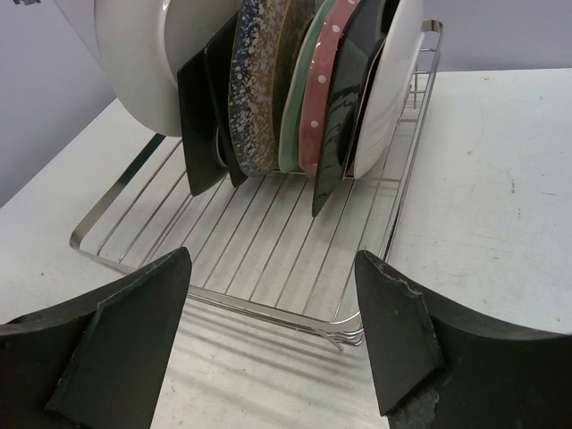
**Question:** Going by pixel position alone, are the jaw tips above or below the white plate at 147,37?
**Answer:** below

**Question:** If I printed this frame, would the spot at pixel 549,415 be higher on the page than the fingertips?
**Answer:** no

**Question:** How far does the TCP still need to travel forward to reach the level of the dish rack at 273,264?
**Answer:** about 13.4 centimeters

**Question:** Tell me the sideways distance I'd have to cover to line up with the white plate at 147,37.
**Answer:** left: 11.2 centimeters

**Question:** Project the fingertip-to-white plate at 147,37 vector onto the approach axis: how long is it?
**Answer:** about 22.1 centimeters

